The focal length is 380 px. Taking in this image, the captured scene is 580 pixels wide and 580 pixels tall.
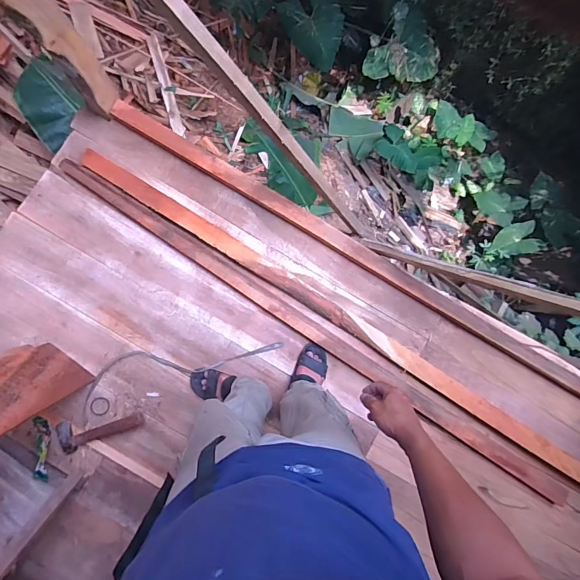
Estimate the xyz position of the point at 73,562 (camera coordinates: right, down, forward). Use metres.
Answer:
(-0.696, 0.867, 1.235)

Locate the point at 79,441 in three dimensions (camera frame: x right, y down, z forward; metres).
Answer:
(-0.703, 0.500, 1.260)

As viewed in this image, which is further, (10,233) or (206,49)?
(10,233)

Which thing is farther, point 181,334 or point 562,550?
point 562,550

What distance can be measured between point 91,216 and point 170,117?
155.6 cm

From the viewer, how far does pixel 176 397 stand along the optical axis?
1.308 metres

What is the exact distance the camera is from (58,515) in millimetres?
1253

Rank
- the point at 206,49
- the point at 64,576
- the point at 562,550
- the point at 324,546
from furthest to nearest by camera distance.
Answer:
the point at 562,550 > the point at 64,576 > the point at 206,49 > the point at 324,546

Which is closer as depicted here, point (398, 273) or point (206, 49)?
point (206, 49)

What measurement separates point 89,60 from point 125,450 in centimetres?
123.1

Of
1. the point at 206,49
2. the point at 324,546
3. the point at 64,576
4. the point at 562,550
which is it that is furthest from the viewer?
the point at 562,550

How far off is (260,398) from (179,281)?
48.0 cm

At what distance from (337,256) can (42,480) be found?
1.196 metres

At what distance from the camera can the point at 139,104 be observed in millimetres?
2465

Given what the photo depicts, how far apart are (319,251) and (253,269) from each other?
0.240 metres

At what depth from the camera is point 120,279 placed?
4.209 feet

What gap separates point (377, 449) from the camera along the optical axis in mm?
1343

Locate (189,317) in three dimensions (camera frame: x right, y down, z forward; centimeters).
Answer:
(-35.1, 9.1, 131.1)

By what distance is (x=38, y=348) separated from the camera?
119.2 centimetres

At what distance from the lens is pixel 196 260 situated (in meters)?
1.296

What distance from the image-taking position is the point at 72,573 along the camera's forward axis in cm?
123.4

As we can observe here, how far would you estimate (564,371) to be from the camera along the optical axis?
56.15 inches

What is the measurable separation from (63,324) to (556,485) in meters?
1.845
